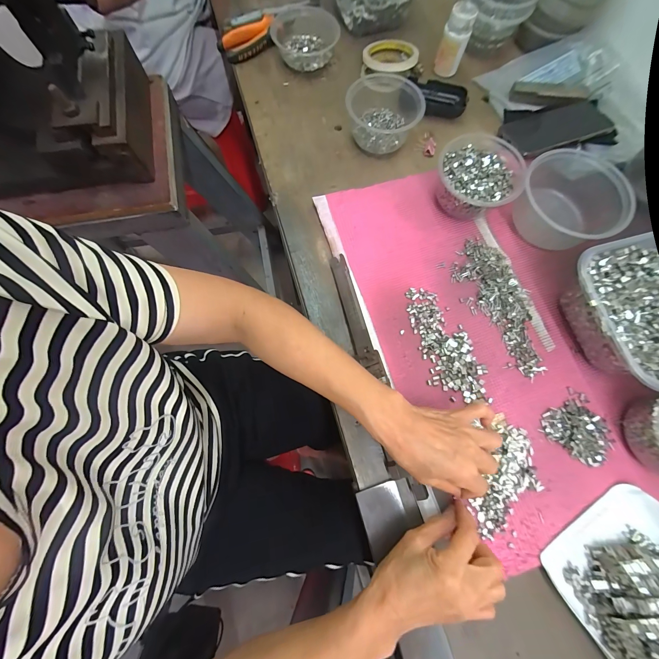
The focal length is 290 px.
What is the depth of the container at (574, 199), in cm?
40.7
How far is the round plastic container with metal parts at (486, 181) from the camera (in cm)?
41.9
